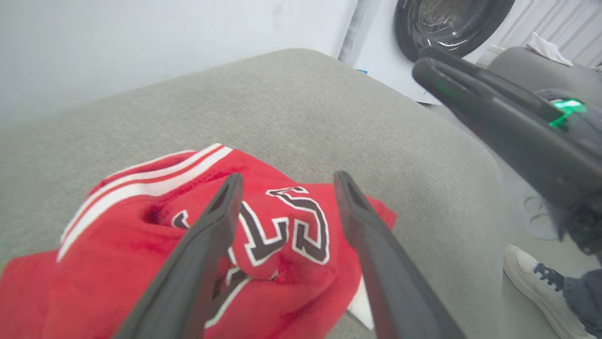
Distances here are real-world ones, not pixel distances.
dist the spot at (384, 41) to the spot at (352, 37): 0.148 meters.
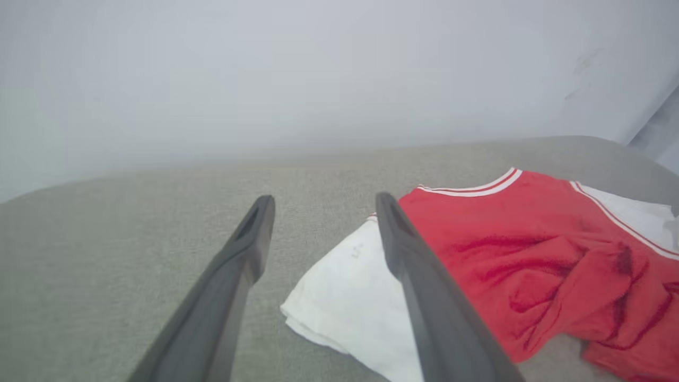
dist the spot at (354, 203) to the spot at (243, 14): 0.328 meters.
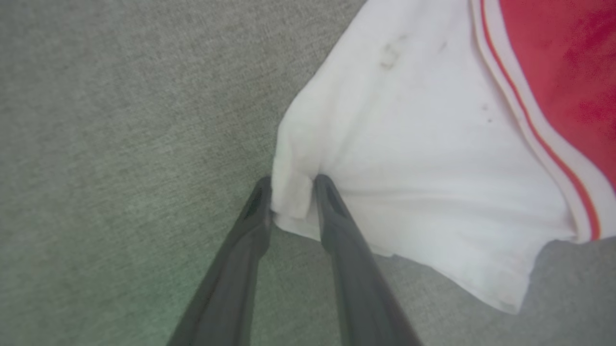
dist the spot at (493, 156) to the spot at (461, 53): 0.048 meters.
